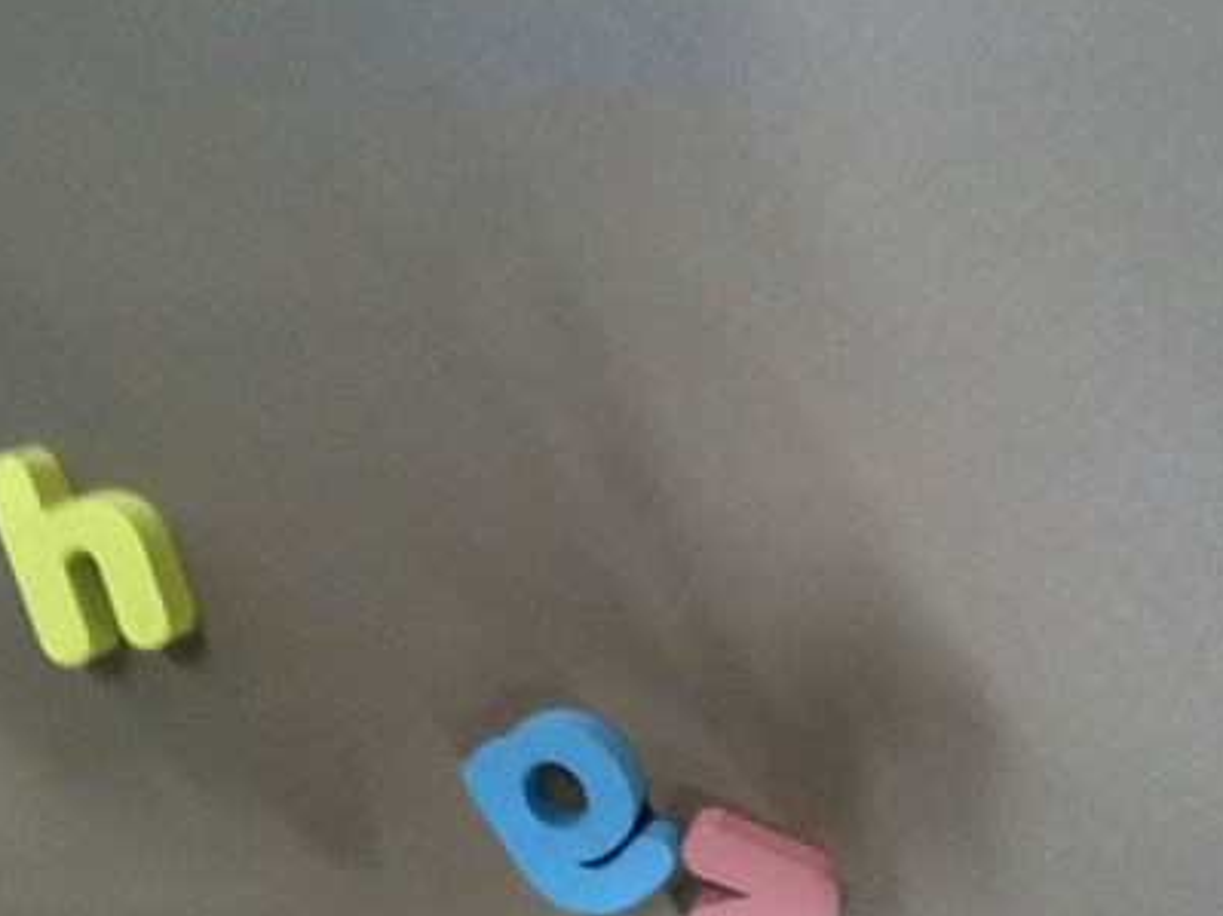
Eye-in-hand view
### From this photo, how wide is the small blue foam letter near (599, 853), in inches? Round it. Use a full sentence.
To fit around the small blue foam letter near (599, 853), the fingers should spread 1 inch.

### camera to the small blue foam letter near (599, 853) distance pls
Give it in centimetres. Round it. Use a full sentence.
In camera coordinates, the small blue foam letter near (599, 853) has a depth of 18 centimetres.

